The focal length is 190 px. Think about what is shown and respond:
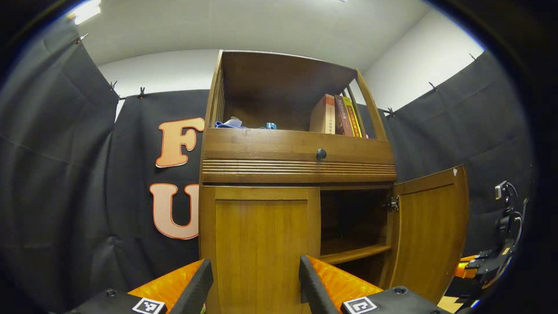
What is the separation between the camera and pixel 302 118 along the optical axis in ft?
3.160

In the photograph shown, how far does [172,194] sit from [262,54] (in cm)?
86.5

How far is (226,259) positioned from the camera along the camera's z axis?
1.118 ft

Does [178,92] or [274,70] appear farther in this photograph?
[178,92]

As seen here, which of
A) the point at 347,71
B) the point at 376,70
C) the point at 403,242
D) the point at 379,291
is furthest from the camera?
the point at 376,70

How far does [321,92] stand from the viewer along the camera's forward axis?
2.943ft

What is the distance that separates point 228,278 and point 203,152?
0.346 metres

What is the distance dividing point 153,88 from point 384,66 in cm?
266.2

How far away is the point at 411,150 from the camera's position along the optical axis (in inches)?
40.51

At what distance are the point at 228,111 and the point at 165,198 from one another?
603mm

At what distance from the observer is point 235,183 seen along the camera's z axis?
396 mm

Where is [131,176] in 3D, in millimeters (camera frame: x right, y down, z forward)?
(-804, 97, 776)

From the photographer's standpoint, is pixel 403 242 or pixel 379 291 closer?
pixel 379 291

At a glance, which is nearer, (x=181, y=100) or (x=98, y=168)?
(x=98, y=168)

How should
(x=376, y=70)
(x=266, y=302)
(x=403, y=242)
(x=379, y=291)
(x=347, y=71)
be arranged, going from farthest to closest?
(x=376, y=70)
(x=347, y=71)
(x=403, y=242)
(x=266, y=302)
(x=379, y=291)

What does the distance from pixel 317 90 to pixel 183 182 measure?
0.869 meters

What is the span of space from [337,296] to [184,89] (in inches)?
57.81

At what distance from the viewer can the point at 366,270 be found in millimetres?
541

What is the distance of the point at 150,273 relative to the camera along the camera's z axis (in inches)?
25.57

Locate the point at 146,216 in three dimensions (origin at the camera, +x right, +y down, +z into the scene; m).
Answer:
(-0.691, 0.343, 0.742)

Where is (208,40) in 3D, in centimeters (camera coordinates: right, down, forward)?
(-78.6, -169.1, 174.8)

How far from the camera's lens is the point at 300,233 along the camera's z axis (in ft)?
1.311

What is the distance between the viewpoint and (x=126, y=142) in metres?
0.809
